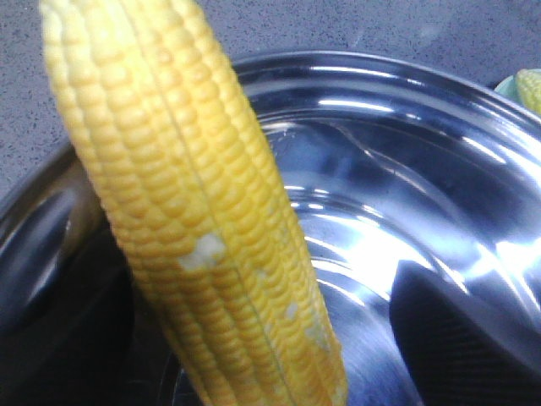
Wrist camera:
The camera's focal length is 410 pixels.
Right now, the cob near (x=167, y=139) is 6 centimeters from the gripper tips.
